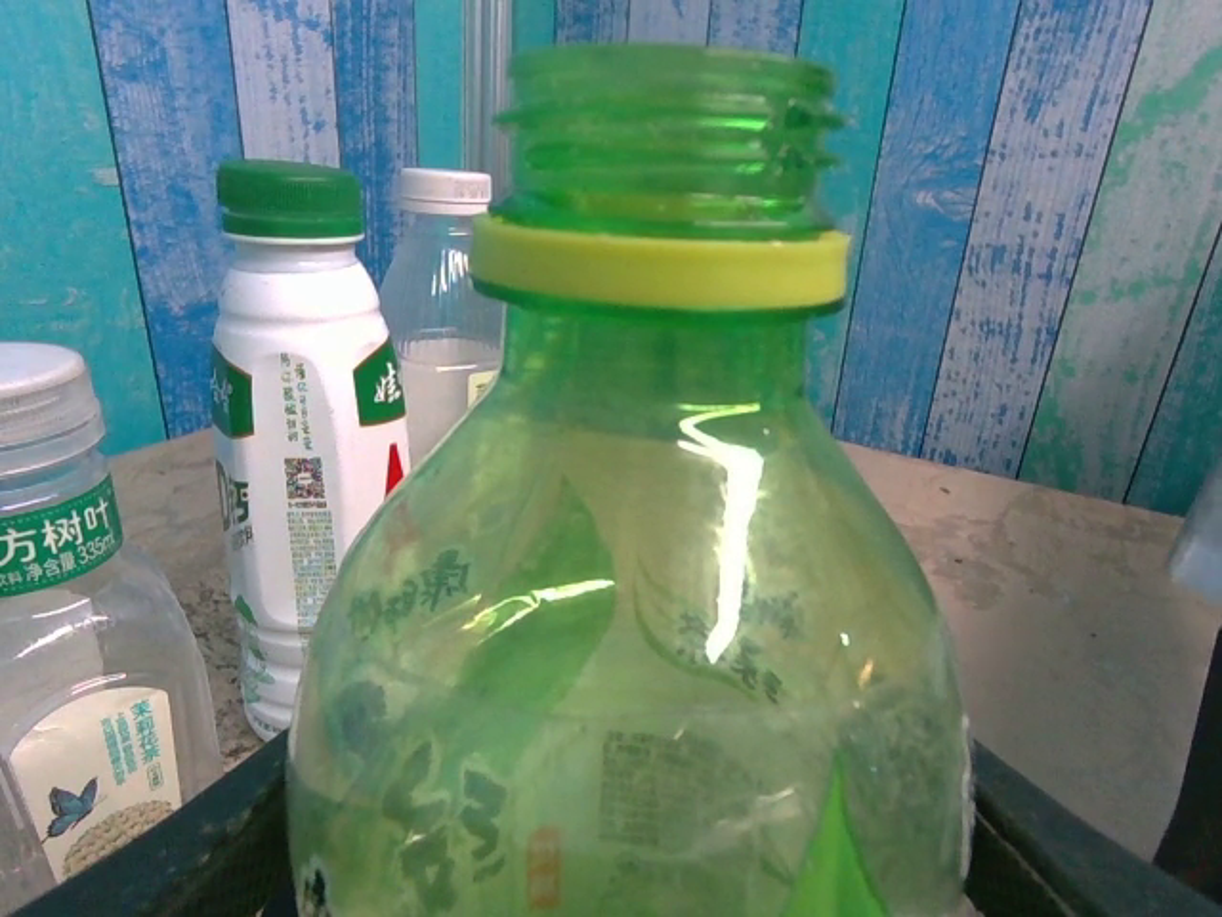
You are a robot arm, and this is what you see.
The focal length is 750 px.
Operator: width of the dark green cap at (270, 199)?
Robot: 0.9 inches
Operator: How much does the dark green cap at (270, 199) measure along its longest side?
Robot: 1.5 inches
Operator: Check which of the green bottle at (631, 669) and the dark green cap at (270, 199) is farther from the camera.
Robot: The dark green cap
